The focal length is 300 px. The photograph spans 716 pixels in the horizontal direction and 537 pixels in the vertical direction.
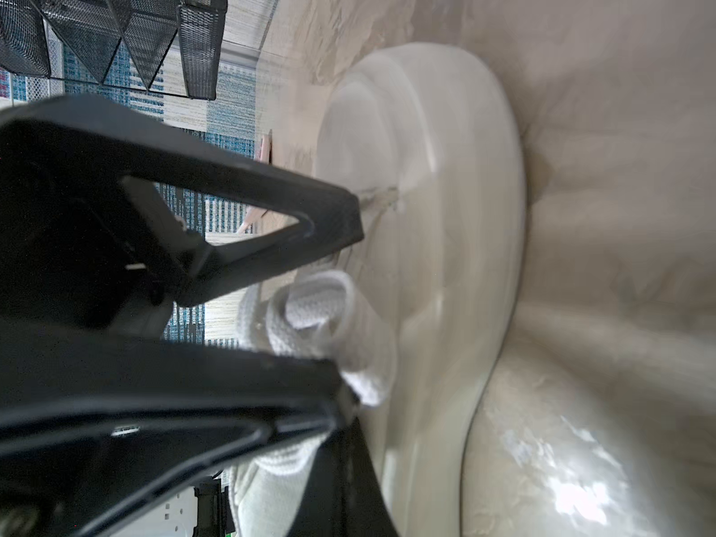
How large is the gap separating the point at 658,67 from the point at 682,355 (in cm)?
6.0

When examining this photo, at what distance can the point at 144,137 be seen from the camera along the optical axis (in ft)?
0.22

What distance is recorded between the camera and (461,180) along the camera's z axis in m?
0.09

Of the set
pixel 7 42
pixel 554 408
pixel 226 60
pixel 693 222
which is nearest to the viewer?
pixel 693 222

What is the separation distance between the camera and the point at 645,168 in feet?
0.24

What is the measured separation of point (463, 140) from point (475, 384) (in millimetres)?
77

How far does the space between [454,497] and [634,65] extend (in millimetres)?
142

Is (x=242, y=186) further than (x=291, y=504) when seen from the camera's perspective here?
No

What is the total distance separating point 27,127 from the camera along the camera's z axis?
64 millimetres

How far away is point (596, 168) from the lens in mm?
82

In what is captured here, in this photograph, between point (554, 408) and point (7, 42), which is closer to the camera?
point (554, 408)

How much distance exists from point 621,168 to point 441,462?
0.336ft

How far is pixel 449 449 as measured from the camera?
114 mm

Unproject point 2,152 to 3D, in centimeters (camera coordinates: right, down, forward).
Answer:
(-7.7, -2.4, 6.1)

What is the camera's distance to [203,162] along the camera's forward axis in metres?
0.07

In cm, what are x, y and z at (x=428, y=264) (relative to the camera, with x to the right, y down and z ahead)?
(1.9, -0.1, 8.5)

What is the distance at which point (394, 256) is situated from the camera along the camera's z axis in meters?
0.09

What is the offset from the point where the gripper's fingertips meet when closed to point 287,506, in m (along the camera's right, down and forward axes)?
(-0.017, 0.025, 0.006)

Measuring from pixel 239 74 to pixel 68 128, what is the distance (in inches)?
29.40

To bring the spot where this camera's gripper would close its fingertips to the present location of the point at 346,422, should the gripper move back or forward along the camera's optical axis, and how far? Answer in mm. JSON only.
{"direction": "back", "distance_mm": 27}

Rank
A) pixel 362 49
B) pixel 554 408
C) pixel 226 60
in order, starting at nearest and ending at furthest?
1. pixel 554 408
2. pixel 362 49
3. pixel 226 60

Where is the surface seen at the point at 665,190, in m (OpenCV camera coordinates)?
(0.068, -0.016, 0.071)

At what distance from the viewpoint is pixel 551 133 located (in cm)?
9.2

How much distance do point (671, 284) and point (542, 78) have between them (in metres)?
0.06

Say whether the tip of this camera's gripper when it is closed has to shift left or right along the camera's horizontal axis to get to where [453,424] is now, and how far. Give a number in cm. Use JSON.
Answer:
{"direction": "right", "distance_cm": 4.0}

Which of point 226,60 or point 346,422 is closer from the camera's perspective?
point 346,422

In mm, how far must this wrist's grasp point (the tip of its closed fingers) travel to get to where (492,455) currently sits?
59
